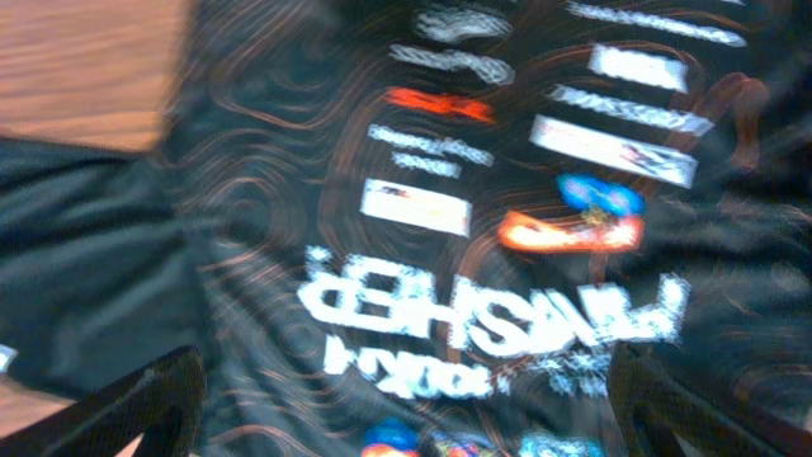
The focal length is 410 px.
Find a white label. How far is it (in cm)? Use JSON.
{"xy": [652, 160], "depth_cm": 30.8}
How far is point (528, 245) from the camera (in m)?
0.307
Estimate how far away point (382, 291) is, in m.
0.303
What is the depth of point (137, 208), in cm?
29.3
